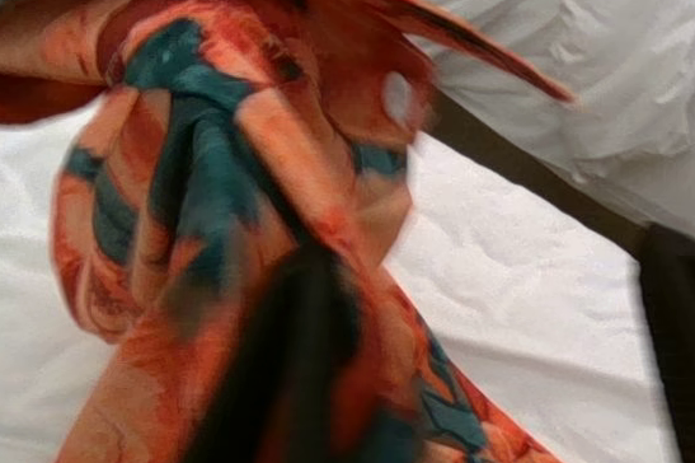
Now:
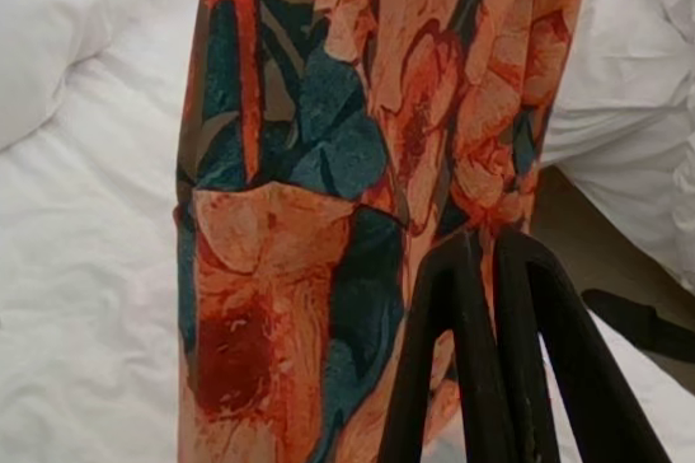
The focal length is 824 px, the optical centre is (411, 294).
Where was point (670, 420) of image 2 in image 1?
[590, 262]
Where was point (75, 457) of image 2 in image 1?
out of view
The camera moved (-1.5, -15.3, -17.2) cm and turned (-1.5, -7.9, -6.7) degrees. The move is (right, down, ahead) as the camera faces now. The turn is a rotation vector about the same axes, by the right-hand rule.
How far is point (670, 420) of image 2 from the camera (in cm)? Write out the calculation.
Same point in image 1: (590, 262)
Lens distortion: small
Corrected for the turn = (590, 262) rotated by (1.5, 7.9, 6.7) degrees = (717, 267)
Disparity in y = 267 - 420 = -153 px
Pixels from centre = 267 - 294 = -27 px
Depth = (focal length * move down - pixels from centre * move ahead) / disparity = (824 * (-15.3) - (-27) * (-17.2)) / (-153) = (-12607.2 - 464.4) / (-153) = -13071.6 / (-153) = 85.4 cm
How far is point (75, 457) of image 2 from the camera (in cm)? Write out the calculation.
Same point in image 1: out of view, so can't triangulate
Depth ≈ 73.2 cm
